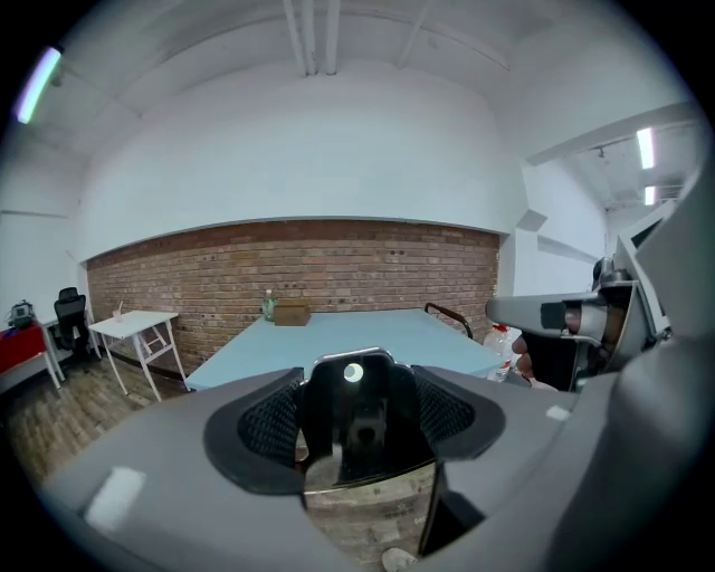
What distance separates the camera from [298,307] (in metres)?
0.93

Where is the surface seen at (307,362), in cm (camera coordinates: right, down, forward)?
(-18.9, 30.2, 60.6)

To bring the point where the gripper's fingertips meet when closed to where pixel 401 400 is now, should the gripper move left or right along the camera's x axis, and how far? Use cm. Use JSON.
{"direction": "right", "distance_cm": 2.1}

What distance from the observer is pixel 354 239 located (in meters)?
1.16

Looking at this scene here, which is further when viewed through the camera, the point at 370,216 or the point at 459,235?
the point at 459,235

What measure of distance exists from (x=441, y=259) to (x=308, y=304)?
42.89 inches

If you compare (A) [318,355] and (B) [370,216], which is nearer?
(A) [318,355]

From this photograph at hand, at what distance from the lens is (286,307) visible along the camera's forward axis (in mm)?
919

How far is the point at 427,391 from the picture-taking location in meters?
0.09

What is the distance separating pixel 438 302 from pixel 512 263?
81.0 centimetres

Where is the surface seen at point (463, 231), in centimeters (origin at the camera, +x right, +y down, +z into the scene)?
(90.7, -45.3, 125.7)

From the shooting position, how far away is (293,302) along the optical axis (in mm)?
1165

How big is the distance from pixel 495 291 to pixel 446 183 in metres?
1.12

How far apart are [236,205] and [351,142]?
867 mm

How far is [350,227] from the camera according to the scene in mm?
1147

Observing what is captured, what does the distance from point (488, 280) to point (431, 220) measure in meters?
0.88

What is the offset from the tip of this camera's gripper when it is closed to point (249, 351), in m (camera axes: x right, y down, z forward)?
(-0.481, 0.242, 0.536)

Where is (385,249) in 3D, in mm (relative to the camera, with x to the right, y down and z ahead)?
(215, -258, 1199)

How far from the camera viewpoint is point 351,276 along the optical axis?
119.3cm

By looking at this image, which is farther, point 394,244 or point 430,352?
point 394,244

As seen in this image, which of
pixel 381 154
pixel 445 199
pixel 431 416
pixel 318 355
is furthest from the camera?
pixel 445 199

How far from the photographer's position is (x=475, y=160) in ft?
3.39

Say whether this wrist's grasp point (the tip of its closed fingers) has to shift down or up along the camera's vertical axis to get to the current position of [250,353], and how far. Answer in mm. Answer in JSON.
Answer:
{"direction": "down", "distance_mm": 244}

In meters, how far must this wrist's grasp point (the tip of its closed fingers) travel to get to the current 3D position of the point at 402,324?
0.92

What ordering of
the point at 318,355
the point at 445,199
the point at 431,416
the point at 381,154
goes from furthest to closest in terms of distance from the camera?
the point at 445,199 > the point at 381,154 > the point at 318,355 > the point at 431,416

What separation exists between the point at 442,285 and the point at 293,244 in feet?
3.93

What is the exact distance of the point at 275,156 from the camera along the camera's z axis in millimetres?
885
